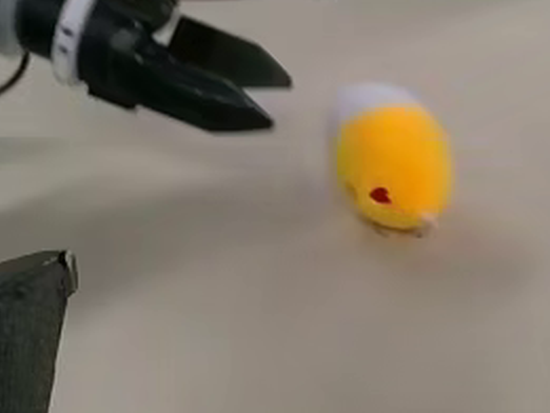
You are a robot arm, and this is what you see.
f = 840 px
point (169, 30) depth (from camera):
43.4 centimeters
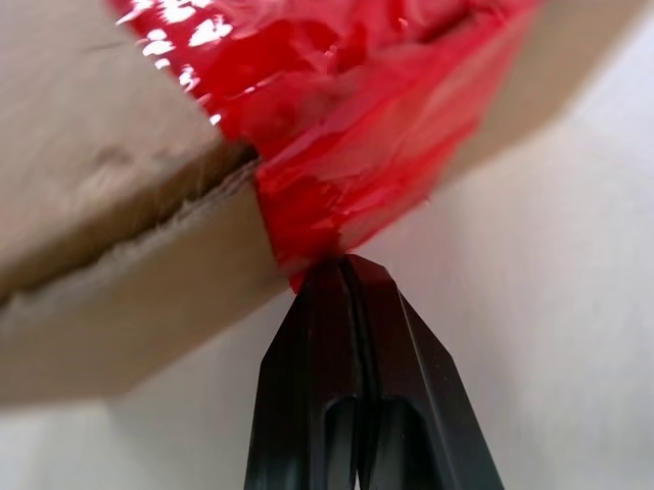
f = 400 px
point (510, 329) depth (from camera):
9.3 centimeters
